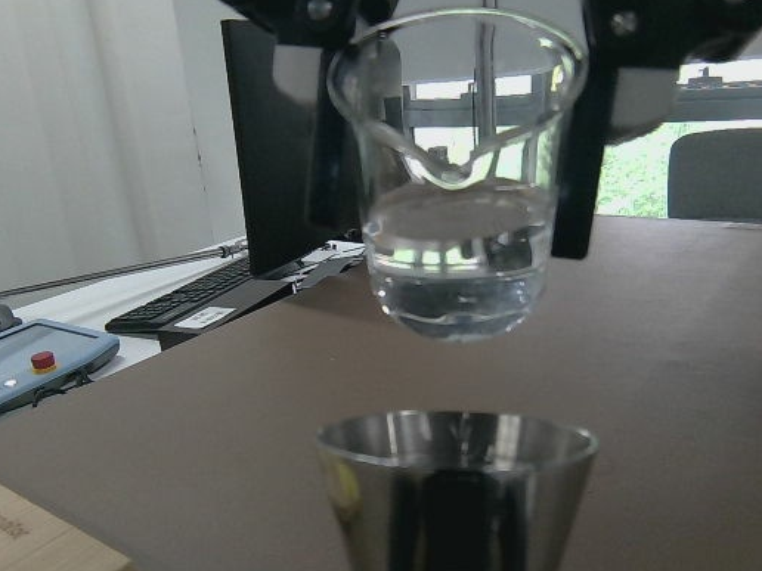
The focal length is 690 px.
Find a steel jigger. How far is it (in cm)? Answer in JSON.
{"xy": [455, 525], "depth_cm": 10.4}
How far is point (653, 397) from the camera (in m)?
0.580
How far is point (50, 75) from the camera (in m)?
2.548
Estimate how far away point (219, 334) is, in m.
0.809
